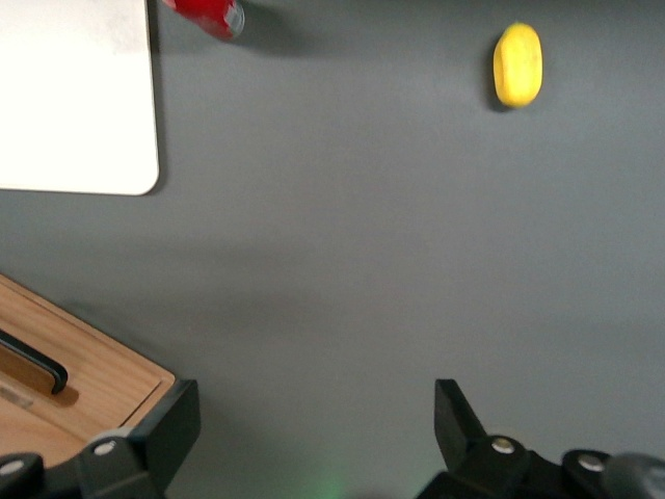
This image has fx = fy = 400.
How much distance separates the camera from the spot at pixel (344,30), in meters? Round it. 0.47 meters
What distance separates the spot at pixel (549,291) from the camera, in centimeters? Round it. 54 centimeters
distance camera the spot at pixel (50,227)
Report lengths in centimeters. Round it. 55 centimeters
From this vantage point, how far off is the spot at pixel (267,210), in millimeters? 531 millimeters
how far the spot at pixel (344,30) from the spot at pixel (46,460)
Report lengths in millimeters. 570 millimeters
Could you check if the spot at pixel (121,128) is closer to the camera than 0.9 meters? Yes
